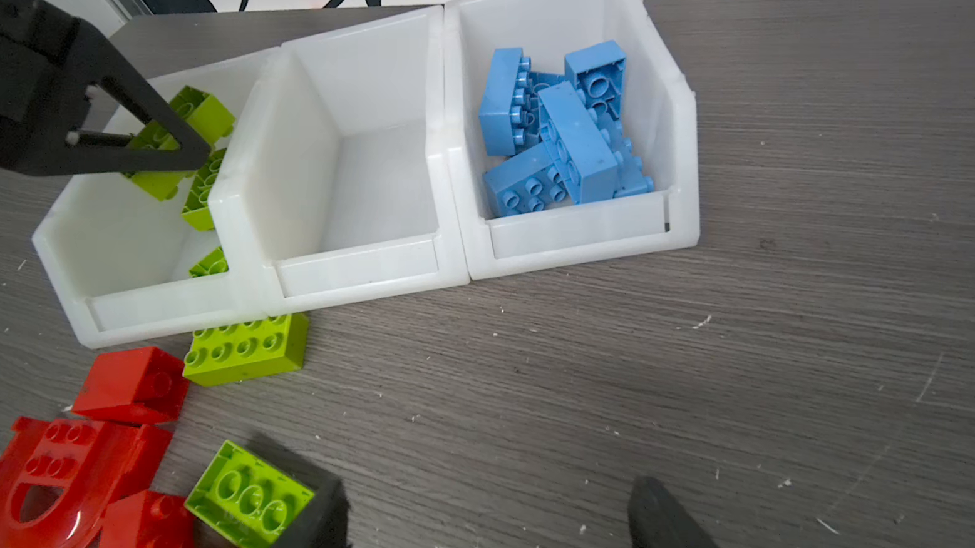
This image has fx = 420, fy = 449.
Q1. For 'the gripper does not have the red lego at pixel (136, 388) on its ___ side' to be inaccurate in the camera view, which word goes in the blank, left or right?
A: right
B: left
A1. B: left

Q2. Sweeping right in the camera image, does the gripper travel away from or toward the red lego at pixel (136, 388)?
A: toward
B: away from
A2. B: away from

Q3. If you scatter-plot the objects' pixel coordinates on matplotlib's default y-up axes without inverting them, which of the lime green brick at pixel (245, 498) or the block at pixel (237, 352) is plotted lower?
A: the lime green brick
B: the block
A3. B: the block

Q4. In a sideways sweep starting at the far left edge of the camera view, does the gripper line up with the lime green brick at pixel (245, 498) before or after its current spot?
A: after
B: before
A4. B: before

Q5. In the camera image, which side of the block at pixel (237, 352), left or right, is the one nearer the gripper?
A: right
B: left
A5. A: right

